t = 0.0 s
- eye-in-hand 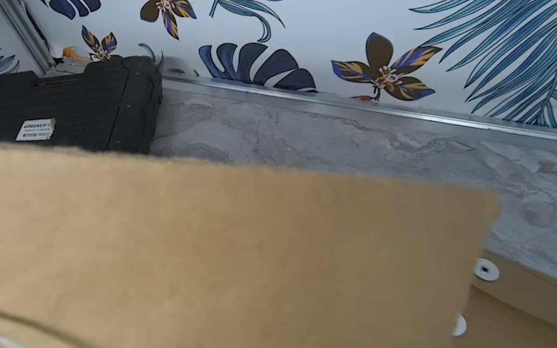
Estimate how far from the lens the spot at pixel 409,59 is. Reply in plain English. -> In camera coordinates, the spot at pixel 409,59 has a depth of 55.7cm.
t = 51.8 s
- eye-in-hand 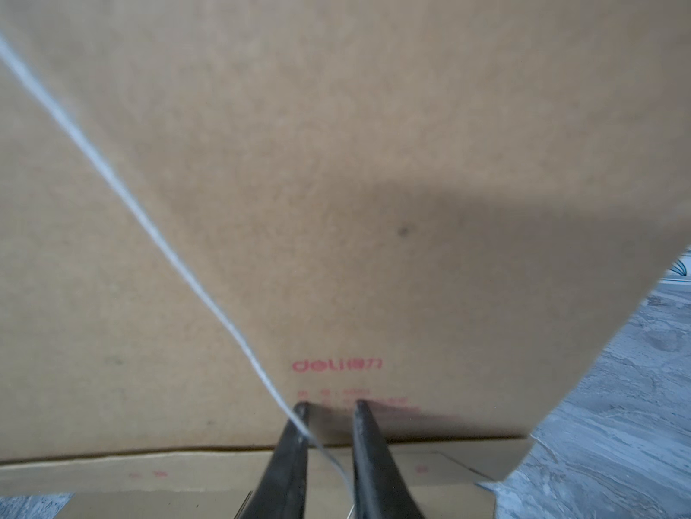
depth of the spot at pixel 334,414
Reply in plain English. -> The camera sees the spot at pixel 334,414 at a depth of 9.8cm.
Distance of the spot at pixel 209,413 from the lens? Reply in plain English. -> The spot at pixel 209,413 appears at a camera distance of 9.7cm.
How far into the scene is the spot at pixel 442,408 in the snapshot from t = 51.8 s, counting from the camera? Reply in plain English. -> Measured from the camera, the spot at pixel 442,408 in the snapshot from t = 51.8 s is 10.1cm away.
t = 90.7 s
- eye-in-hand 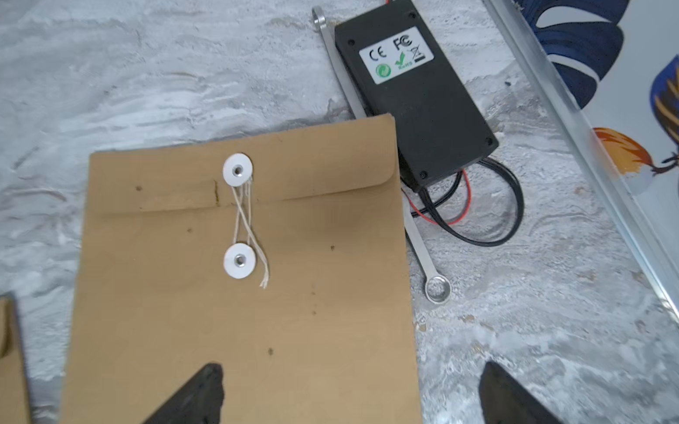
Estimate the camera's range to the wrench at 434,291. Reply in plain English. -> Relative to the camera, the wrench at 434,291 sits at a depth of 21.5cm.
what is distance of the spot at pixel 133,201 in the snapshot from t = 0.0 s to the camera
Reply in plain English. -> The spot at pixel 133,201 in the snapshot from t = 0.0 s lies at roughly 6.6cm from the camera.
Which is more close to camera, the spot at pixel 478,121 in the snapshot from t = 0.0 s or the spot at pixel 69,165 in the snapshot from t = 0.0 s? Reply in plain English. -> The nearer to the camera, of the spot at pixel 478,121 in the snapshot from t = 0.0 s and the spot at pixel 69,165 in the snapshot from t = 0.0 s, is the spot at pixel 69,165 in the snapshot from t = 0.0 s.
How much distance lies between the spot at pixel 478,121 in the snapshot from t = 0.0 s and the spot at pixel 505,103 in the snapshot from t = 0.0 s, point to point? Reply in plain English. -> As the crow flies, the spot at pixel 478,121 in the snapshot from t = 0.0 s to the spot at pixel 505,103 in the snapshot from t = 0.0 s is 3.4cm.
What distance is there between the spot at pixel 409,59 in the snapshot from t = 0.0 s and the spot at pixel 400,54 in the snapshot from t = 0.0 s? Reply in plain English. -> The real-world distance between the spot at pixel 409,59 in the snapshot from t = 0.0 s and the spot at pixel 400,54 in the snapshot from t = 0.0 s is approximately 1.3cm.
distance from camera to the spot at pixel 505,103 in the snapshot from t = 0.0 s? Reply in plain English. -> The spot at pixel 505,103 in the snapshot from t = 0.0 s has a depth from the camera of 57.4cm.
